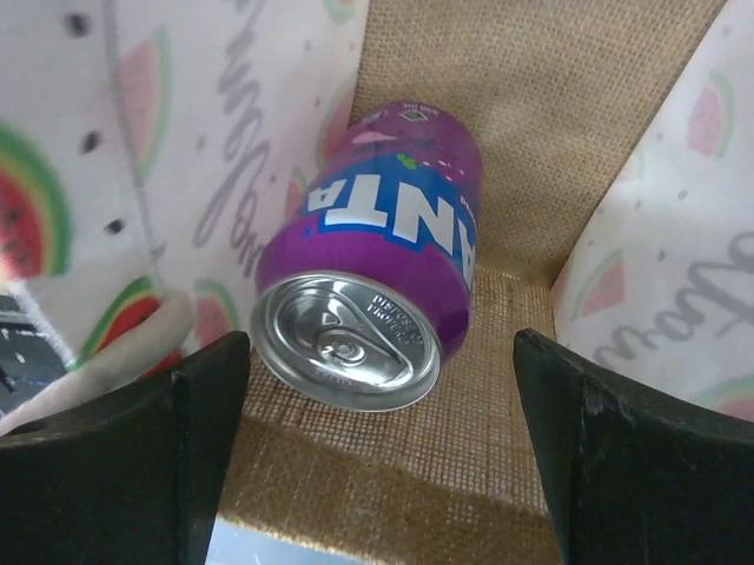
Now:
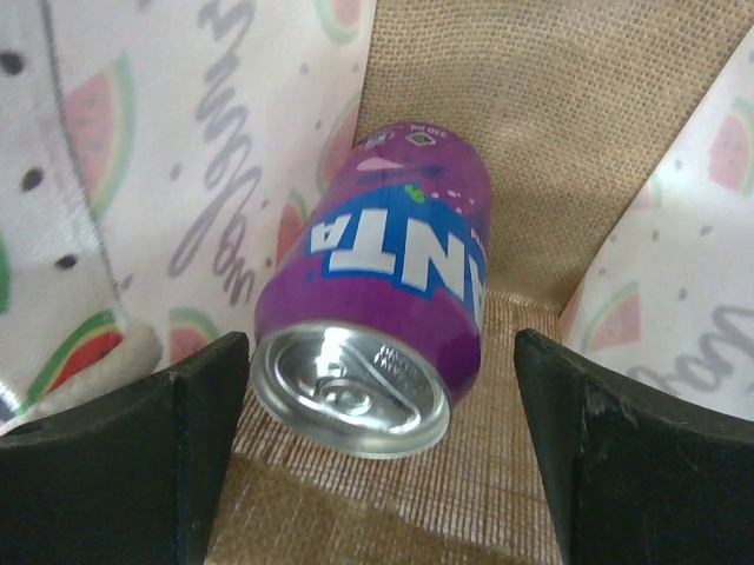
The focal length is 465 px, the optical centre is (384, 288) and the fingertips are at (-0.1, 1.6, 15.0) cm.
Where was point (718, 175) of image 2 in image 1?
[695, 143]
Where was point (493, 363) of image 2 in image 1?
[489, 332]
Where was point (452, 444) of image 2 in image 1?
[454, 407]
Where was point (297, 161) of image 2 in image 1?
[299, 138]
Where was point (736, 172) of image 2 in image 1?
[712, 138]
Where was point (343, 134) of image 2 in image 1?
[340, 113]
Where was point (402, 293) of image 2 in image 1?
[393, 245]
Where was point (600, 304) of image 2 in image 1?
[588, 273]
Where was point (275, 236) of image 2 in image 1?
[281, 213]
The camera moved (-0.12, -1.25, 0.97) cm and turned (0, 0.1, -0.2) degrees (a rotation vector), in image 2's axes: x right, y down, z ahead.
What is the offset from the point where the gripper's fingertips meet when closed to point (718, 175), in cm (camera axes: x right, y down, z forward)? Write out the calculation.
Same point in image 1: (695, 143)
Lens distortion: small
With the camera's turn undone = (695, 143) rotated by (0, -0.1, 0.2) degrees = (694, 144)
Shift in y = 144 − 175 = -31 px
Pixels from centre = 144 − 288 = -144 px
Depth = (focal length × move down − pixels from centre × move ahead) ÷ shift = (465 × (-1.25) − (-144) × 0.97) ÷ (-31) = (-581.25 − (-139.68)) ÷ (-31) = -441.57 ÷ (-31) = 14.2 cm
Right of the camera ≈ 10.4 cm
Down from the camera ≈ -3.5 cm
Offset = (right, down, depth) − fingertips = (10.4, -3.5, 14.2) − (-0.1, 1.6, 15.0) = (10.5, -5.1, -0.8) cm
If I closed now, would that point be between the fingertips? no
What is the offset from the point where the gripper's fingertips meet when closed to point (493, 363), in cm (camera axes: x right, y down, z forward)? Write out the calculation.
Same point in image 1: (489, 332)
Lens distortion: small
With the camera's turn undone = (489, 332) rotated by (0, -0.1, 0.2) degrees = (488, 332)
Shift in y = 332 − 363 = -31 px
Pixels from centre = 332 − 288 = 44 px
Depth = (focal length × move down − pixels from centre × move ahead) ÷ shift = (465 × (-1.25) − 44 × 0.97) ÷ (-31) = (-581.25 − 42.68) ÷ (-31) = -623.93 ÷ (-31) = 20.1 cm
Right of the camera = (x − centre x) × depth ÷ focal length = (493 − 384) × 20.1 ÷ 465 = 4.7 cm
Down from the camera = (y − centre y) × depth ÷ focal length = (363 − 288) × 20.1 ÷ 465 = 3.2 cm
Offset = (right, down, depth) − fingertips = (4.7, 3.2, 20.1) − (-0.1, 1.6, 15.0) = (4.8, 1.6, 5.1) cm
If I closed now, would that point be between the fingertips? no
